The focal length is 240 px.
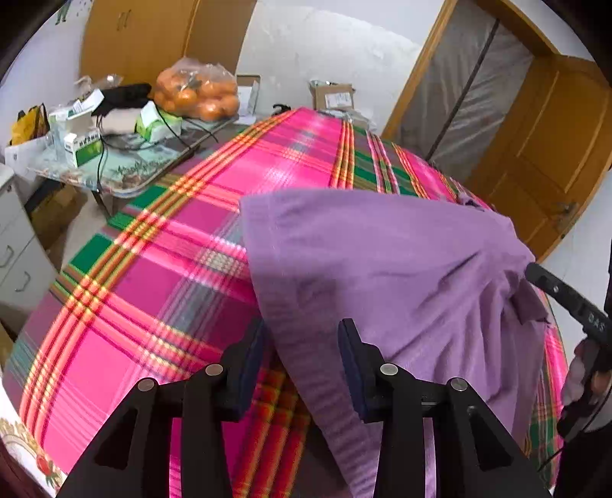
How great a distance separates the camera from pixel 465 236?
0.233 m

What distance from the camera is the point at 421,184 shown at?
1.295 ft

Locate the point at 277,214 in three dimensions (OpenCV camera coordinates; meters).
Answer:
(-0.020, -0.037, 0.177)

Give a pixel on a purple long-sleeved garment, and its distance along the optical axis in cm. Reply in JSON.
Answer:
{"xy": [383, 261], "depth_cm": 18.4}

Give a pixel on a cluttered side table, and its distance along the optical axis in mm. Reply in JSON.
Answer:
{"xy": [126, 169], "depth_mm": 372}

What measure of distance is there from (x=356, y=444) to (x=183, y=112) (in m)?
0.840

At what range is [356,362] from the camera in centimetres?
8.5

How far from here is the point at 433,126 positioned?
1283mm

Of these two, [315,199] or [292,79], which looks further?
[292,79]

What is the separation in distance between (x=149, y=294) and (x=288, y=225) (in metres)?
0.111

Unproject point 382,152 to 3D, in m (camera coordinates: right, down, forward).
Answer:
(0.165, -0.235, 0.442)

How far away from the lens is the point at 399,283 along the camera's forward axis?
178 mm

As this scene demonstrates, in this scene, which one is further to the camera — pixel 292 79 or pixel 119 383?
pixel 292 79

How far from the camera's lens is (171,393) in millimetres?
66

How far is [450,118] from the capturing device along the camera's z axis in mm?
1195

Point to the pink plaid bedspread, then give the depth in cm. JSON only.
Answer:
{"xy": [153, 291], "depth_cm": 12.7}

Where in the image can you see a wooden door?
(536, 153)

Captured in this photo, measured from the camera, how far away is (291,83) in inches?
41.64

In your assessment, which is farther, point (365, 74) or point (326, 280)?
point (365, 74)

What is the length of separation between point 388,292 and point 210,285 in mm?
127

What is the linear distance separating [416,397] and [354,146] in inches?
17.35
